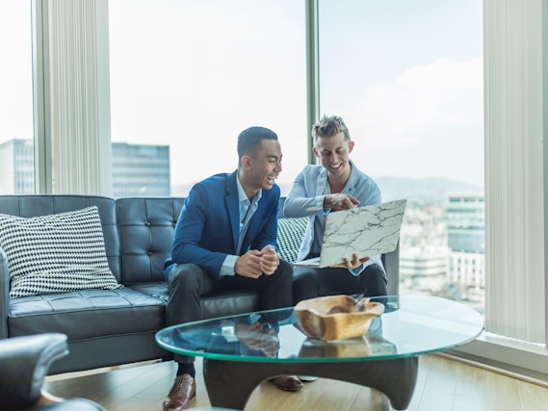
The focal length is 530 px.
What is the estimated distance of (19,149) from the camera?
9.85 ft

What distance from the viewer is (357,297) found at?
6.57 ft

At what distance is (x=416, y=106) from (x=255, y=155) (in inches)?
46.9

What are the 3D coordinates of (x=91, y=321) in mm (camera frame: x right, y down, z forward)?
(-667, 427, 1953)

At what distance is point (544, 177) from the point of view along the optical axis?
2342 millimetres

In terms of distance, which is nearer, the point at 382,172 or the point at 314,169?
the point at 314,169

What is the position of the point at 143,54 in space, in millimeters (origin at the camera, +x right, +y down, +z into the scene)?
(-817, -943, 3321)

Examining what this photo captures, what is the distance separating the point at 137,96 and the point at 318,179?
140cm

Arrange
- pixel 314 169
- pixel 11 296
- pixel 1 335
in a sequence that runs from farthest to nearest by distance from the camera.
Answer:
pixel 314 169 → pixel 11 296 → pixel 1 335

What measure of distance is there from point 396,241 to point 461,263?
82cm

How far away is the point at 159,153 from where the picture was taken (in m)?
3.40

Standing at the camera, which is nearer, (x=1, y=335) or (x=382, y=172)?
(x=1, y=335)

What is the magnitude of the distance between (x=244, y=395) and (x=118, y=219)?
4.89 feet

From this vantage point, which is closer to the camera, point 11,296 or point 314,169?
point 11,296

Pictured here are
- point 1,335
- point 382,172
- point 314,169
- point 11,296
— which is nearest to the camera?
point 1,335

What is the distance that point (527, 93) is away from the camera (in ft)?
7.81

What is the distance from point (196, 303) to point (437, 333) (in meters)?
0.94

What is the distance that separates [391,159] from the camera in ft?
10.6

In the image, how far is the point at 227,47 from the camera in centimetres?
362

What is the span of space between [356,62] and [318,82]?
0.42 metres

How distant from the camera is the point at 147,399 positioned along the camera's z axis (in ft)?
6.95

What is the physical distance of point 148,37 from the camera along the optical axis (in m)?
3.34

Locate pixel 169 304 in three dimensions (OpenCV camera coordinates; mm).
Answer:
(-409, 387, 2076)
